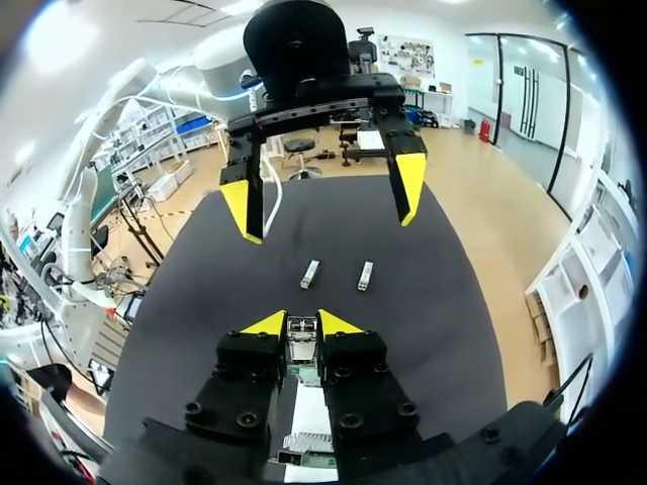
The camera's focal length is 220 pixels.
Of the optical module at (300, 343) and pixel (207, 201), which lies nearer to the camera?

the optical module at (300, 343)

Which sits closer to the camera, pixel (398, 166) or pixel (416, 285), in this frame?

pixel (398, 166)

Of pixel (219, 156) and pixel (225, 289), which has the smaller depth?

pixel (225, 289)

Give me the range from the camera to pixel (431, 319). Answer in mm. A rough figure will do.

267 mm

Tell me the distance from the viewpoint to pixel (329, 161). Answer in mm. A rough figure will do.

2484 mm

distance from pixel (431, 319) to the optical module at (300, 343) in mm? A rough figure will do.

250 mm

